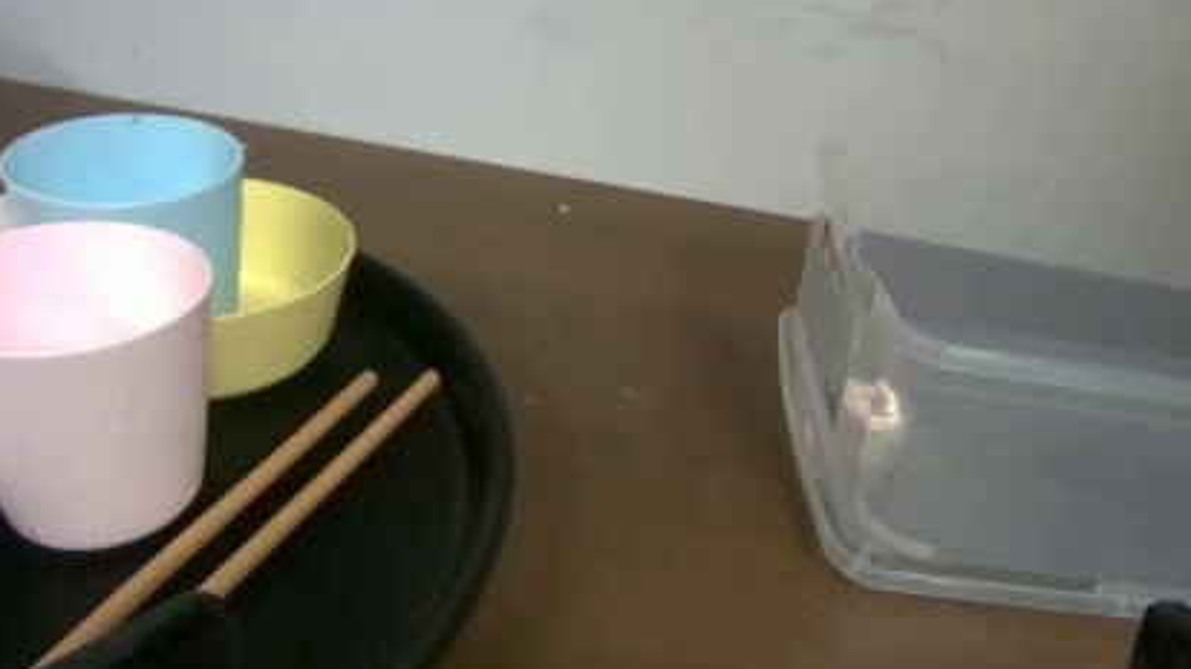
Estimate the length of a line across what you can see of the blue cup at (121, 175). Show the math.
Actual span ≈ 8.1 cm
Opposite edges: (31, 133), (240, 231)
Span in pixels = sqrt((240 - 31)^2 + (231 - 133)^2) = 231 px
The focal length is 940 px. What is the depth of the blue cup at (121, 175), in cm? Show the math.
Distance from the camera = focal length * actual span / span in pixels = 940 * 8.1 / 231 = 33.0 cm
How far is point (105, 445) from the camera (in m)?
0.265
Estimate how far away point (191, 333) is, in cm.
27.4
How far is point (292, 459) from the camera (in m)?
0.333
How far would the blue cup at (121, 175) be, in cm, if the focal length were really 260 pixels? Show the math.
Distance from the camera = focal length * actual span / span in pixels = 260 * 8.1 / 231 = 9.1 cm
